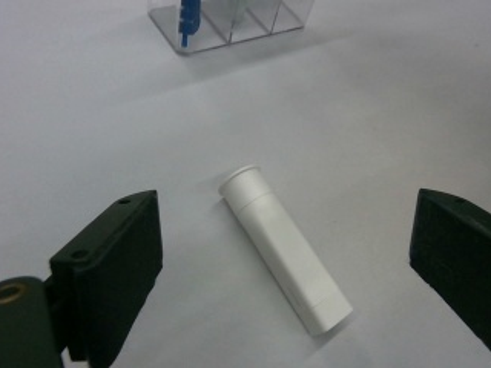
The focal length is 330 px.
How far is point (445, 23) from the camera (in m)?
0.37
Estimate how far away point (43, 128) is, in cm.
18.9
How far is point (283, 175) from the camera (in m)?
0.21
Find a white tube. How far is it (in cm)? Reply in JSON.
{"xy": [309, 287], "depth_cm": 15.4}
